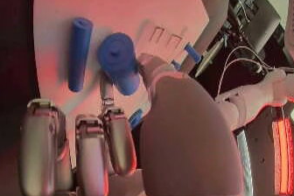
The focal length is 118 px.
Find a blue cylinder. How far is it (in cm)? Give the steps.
Position in the image: (79, 54)
Endpoints: (71, 91), (83, 19)
Apparent span = √((83 - 71)² + (91 - 19)²) = 73 px
True span ≈ 4.8 cm
Depth = focal length · true span / apparent span = 118 · 4.8 / 73 = 7.8 cm
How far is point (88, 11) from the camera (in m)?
0.070
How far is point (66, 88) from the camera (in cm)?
10.4
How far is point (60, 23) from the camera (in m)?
0.062
